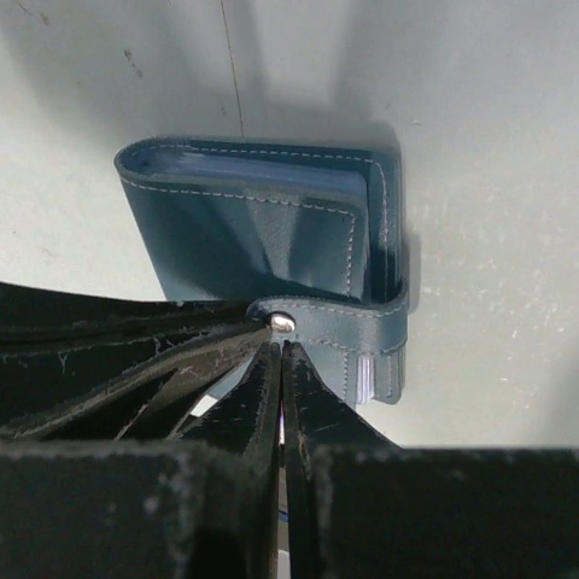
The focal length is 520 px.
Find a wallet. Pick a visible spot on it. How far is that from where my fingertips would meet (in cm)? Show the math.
Where the fingertips would meet: pixel (282, 351), depth ≈ 14.9 cm
Wallet: pixel (267, 217), depth ≈ 14.0 cm
Forward = object depth - fingertip depth = 14.0 - 14.9 = -0.9 cm
Right of the fingertips ≈ -0.4 cm
Down from the fingertips ≈ -3.7 cm
Distance = √(forward² + right² + down²) = √((-0.9)² + (-0.4)² + (-3.7)²) = 3.8 cm
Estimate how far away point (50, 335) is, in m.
0.113
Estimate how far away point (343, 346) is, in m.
0.160
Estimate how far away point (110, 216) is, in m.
0.184
